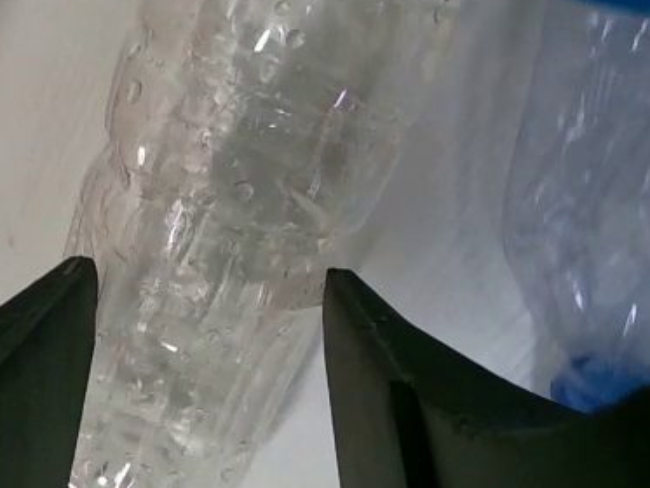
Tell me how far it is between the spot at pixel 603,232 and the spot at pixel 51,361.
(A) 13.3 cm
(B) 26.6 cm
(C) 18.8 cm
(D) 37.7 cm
A
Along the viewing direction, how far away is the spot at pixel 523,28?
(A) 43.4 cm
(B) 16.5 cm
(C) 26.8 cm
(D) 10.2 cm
B
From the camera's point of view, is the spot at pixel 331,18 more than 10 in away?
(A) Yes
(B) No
B
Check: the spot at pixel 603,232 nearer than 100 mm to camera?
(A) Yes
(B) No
B
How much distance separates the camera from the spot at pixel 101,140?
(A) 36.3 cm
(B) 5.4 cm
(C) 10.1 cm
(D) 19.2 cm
D
